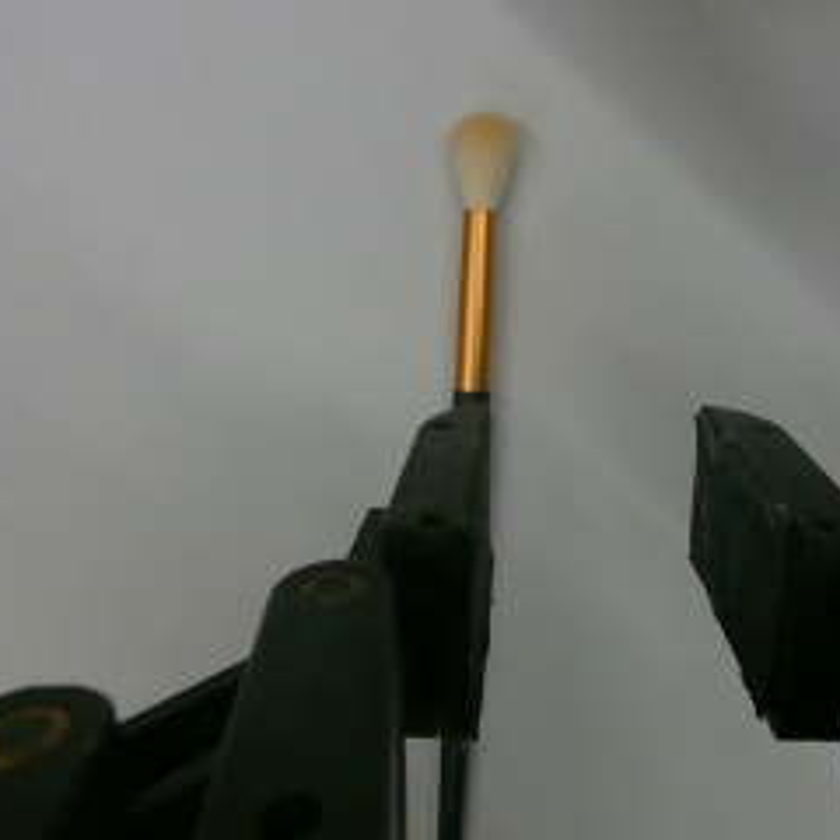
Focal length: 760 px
**Question:** how wide the pale bristle tuft at column 484, row 134 is?
**Answer:** 1.1 cm

**Question:** From this vantage point, how far off is the pale bristle tuft at column 484, row 134?
**Answer:** 14.6 cm

**Question:** What's the physical length of the pale bristle tuft at column 484, row 134?
**Answer:** 1.8 cm

